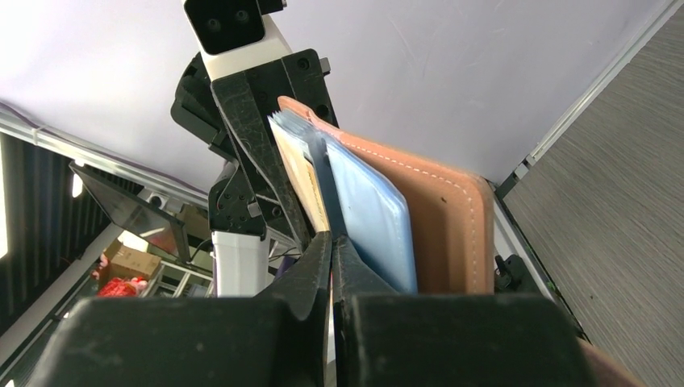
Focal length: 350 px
**How far from the camera would you say the spot at pixel (241, 71) is?
A: 44 centimetres
B: 21 centimetres**
B: 21 centimetres

**Distance of the spot at pixel (531, 143) relative to the spot at pixel (375, 153)?
A: 171 centimetres
B: 64 centimetres
C: 105 centimetres**
B: 64 centimetres

**The spot at pixel (412, 122) vs the spot at pixel (290, 143): how much deeper into the scene is the first?
A: 153 centimetres
B: 86 centimetres
C: 49 centimetres**
C: 49 centimetres

**Please report how much more distance separates the camera from the spot at pixel (653, 323) than from the spot at pixel (375, 153).
A: 43 centimetres
B: 22 centimetres**
B: 22 centimetres

**Estimate how far from the lens the spot at pixel (531, 143) is.
A: 96 centimetres
B: 65 centimetres**
B: 65 centimetres

**Would the spot at pixel (194, 143) be more than 90 centimetres from the camera in this shot?
A: Yes
B: No**
B: No

